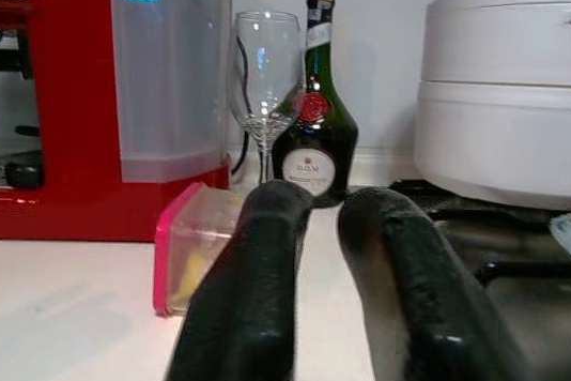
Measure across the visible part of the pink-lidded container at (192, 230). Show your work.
Actual size: about 8.1 cm
Opposite edges: (153, 296), (218, 189)
Apparent size = sqrt((218 - 153)^2 + (296 - 189)^2) = 125 px
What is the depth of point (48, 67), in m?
0.328
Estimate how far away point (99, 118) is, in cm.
33.5
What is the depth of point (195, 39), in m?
0.351
